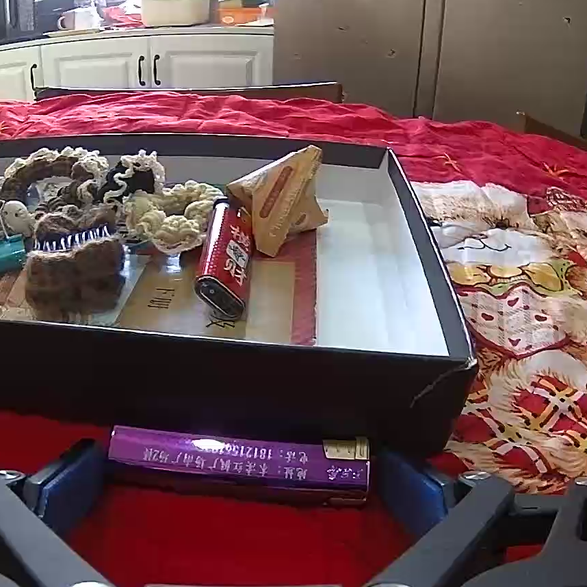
Query: How long is it, the purple lighter? Reply in plain English.
Result: close to 3.0 inches
Query: Depth to the purple lighter, please. Reply in plain English.
Result: Around 5.6 inches.
